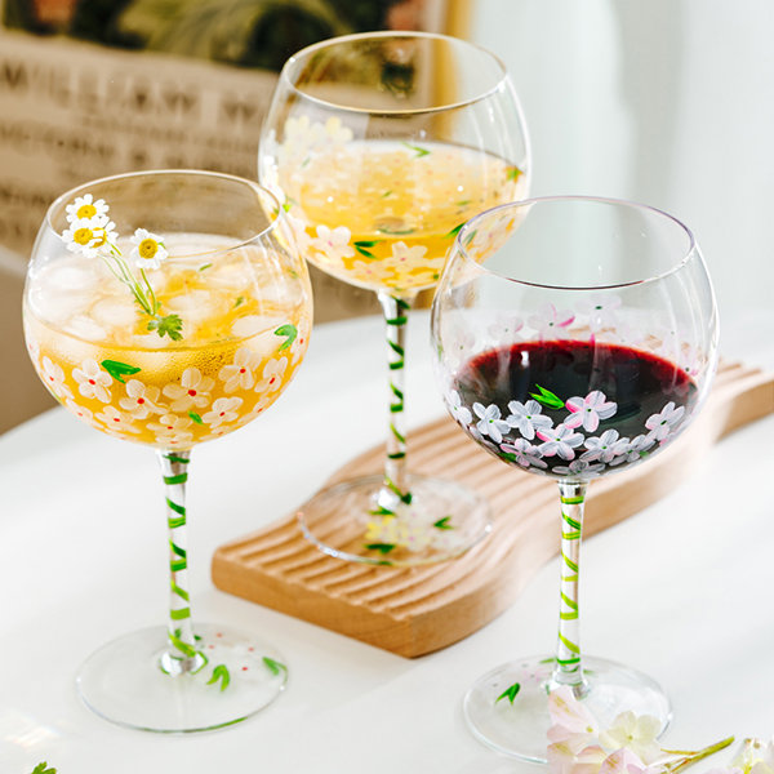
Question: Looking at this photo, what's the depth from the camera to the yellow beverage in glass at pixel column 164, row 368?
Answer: 76.8 cm

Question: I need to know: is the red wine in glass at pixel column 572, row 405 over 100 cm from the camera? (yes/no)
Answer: no

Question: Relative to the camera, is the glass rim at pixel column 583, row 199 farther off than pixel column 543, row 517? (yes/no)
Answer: no

